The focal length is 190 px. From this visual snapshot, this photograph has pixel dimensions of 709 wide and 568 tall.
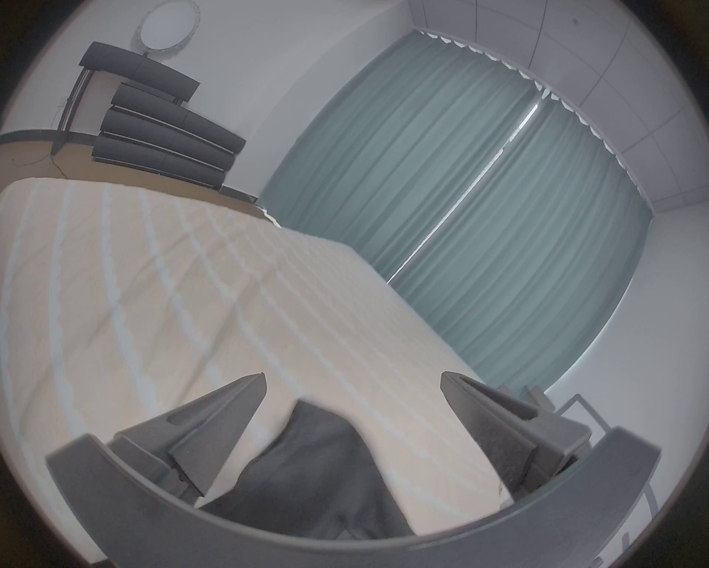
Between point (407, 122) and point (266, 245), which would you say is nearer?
point (266, 245)

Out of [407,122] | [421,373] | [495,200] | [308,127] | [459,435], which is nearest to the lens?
[459,435]

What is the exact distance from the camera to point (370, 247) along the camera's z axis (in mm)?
1485

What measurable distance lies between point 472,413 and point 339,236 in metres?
1.585

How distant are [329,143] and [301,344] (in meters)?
1.890

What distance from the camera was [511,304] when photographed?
1151 mm

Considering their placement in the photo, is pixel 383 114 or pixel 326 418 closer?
pixel 326 418

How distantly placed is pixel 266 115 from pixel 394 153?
119.7cm

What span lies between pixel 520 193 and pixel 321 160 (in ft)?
5.572

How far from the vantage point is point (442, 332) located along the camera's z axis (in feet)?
4.415

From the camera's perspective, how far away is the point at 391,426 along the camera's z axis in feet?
0.872

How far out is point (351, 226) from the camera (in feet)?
5.009

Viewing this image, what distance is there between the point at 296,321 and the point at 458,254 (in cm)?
129.7

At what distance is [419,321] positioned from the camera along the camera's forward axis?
38.79 inches

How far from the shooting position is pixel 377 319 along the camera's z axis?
0.595 metres

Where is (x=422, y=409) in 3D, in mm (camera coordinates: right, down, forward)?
(152, 276, 362)

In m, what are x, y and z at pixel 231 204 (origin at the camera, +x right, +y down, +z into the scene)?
(-1.101, -0.710, 1.460)

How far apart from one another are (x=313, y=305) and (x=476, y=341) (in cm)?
138.2

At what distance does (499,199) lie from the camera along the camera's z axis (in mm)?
1114

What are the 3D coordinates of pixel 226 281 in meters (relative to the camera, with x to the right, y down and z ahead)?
(-0.201, -0.004, 0.268)

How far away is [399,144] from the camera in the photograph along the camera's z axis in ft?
4.347

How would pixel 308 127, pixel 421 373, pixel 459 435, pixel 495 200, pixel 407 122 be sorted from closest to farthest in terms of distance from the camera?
pixel 459 435 → pixel 421 373 → pixel 495 200 → pixel 407 122 → pixel 308 127
